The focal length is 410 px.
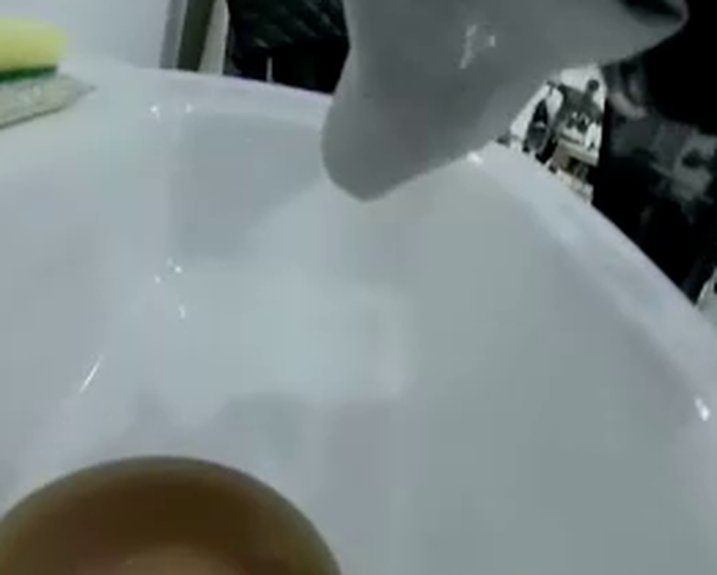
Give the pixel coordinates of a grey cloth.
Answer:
(429, 1)

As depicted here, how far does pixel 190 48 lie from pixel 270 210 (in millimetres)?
344

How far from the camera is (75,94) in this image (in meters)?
0.21

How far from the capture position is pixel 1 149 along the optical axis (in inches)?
5.91

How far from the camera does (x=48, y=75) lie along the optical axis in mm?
191

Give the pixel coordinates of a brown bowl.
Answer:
[103,573]

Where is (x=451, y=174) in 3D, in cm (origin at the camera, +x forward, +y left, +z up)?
(28.9, -6.4, 7.9)

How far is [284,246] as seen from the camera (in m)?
0.30

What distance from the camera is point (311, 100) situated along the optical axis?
0.35 metres

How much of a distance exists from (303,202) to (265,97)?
0.10m

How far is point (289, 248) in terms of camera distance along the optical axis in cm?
30.6

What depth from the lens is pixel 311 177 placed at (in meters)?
0.30

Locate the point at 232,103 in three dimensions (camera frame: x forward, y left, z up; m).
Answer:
(0.300, 0.090, 0.139)

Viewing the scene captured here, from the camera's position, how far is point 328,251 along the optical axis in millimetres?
311
